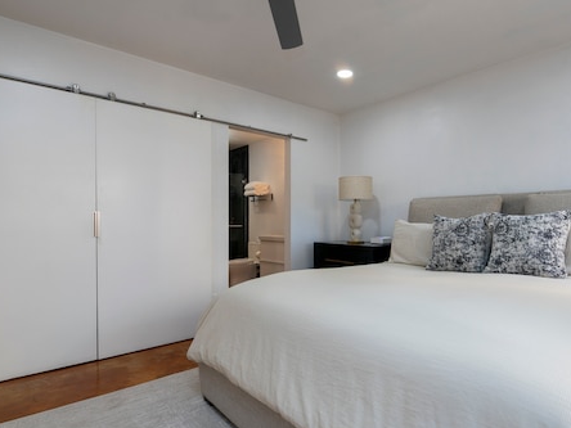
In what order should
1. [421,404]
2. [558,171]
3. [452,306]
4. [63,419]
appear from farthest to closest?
[558,171]
[63,419]
[452,306]
[421,404]

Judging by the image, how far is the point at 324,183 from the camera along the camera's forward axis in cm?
440

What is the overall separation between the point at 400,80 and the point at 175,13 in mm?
2054

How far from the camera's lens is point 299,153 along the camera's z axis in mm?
4174

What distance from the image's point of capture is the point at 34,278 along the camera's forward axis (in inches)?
108

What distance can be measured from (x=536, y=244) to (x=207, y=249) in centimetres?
278

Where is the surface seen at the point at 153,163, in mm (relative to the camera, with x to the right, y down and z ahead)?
(-1126, -435, 3231)

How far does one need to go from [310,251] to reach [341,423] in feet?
10.6

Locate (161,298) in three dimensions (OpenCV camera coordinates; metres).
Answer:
(-1.08, 0.76, 3.23)

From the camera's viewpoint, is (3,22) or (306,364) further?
(3,22)

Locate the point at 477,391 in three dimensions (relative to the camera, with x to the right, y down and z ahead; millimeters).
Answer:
(467, 431, 765)

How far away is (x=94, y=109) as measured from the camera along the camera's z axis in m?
2.98

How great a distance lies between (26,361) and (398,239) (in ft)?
9.64

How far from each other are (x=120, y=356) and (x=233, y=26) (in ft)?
8.97

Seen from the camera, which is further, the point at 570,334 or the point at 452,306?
the point at 452,306

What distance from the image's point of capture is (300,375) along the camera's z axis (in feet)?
4.09

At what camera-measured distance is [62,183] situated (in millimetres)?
2845

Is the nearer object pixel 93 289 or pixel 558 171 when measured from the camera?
pixel 558 171

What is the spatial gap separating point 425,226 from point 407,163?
1.09 m

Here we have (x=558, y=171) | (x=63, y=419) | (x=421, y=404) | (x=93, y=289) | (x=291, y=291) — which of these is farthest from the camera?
(x=93, y=289)

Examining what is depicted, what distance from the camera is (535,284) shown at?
161cm

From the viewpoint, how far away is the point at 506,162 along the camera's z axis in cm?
279

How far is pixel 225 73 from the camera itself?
3.42m
